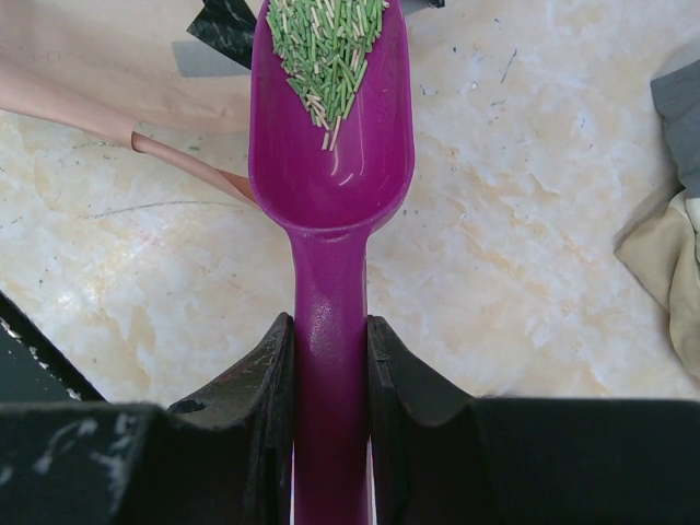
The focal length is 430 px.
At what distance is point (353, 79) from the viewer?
0.564 ft

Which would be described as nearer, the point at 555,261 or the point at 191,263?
the point at 191,263

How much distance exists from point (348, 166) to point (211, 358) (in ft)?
0.52

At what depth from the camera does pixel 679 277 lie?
0.937ft

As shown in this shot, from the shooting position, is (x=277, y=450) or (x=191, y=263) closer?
(x=277, y=450)

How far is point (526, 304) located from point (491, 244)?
0.164 feet

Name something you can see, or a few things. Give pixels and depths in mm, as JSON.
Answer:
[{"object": "magenta scoop", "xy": [331, 164], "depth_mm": 174}]

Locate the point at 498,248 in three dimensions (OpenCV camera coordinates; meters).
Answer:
(0.100, -0.012, 0.289)

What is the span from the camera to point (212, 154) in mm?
253

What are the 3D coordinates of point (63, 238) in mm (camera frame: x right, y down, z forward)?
(-164, -16, 243)

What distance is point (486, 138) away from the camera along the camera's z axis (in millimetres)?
281

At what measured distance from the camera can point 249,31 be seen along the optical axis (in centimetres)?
19.3

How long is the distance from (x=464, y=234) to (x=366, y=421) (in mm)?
186

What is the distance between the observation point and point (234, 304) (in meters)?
0.26

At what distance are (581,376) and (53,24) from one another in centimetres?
36.4

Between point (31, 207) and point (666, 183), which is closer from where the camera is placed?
point (31, 207)

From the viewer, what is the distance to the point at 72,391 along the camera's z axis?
9.85 inches

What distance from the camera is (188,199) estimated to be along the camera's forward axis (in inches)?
9.96
